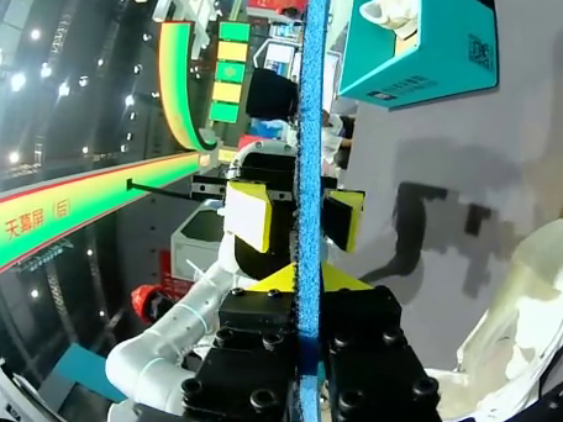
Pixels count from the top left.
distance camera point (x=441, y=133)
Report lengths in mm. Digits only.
369

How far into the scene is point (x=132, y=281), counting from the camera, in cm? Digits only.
711.9

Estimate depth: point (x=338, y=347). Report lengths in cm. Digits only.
7.2

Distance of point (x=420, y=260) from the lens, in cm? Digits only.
40.9

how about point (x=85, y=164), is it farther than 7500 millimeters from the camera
no

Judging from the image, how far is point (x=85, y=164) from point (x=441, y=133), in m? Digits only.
7.087

